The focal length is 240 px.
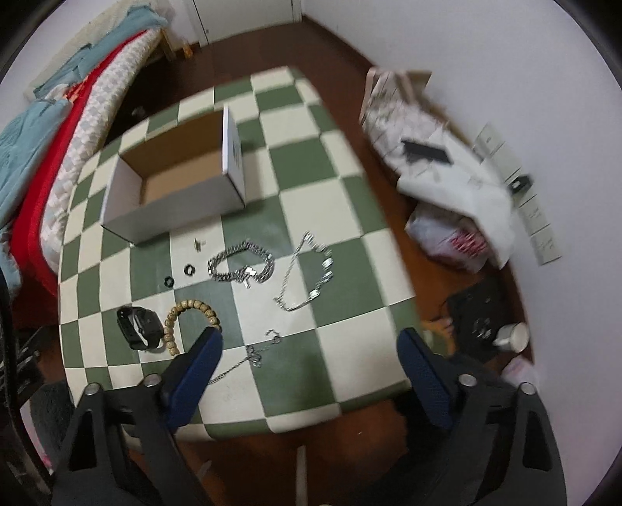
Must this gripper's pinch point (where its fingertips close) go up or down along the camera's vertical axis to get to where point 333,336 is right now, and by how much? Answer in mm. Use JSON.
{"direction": "down", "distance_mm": 35}

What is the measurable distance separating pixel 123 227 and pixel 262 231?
18.1cm

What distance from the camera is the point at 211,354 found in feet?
0.293

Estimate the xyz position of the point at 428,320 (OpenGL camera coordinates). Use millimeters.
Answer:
(355, -166, -640)

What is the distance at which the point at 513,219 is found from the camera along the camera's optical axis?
1.502ft

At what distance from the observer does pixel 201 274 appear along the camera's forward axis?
25.4cm

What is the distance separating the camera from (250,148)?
30.0 cm

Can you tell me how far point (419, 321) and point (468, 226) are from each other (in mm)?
414

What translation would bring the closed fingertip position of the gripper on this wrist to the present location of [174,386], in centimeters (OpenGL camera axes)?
(-4.6, -0.4, 6.7)

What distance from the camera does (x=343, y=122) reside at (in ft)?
2.859

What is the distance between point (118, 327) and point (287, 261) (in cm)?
25.3

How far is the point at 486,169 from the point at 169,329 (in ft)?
2.687

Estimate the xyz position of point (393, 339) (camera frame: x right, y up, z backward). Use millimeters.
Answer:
(86, -76, -225)

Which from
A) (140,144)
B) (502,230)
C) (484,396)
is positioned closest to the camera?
(484,396)

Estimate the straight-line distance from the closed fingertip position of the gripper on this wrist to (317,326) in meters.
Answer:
0.107

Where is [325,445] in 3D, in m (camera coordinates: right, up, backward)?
(0.047, -0.520, -0.547)

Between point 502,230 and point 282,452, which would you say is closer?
point 502,230

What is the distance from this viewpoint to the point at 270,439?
55.6cm

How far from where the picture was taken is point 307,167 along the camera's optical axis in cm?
28.5

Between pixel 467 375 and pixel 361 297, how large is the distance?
6.87 inches

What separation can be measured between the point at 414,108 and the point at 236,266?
786 millimetres

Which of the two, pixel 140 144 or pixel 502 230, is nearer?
pixel 140 144

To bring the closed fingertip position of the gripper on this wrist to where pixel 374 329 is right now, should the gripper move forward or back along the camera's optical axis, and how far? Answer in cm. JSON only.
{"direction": "forward", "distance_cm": 10.0}

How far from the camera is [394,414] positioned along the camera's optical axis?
564mm

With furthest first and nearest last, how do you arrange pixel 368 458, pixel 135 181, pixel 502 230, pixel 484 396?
pixel 368 458, pixel 502 230, pixel 135 181, pixel 484 396

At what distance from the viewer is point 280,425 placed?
206mm
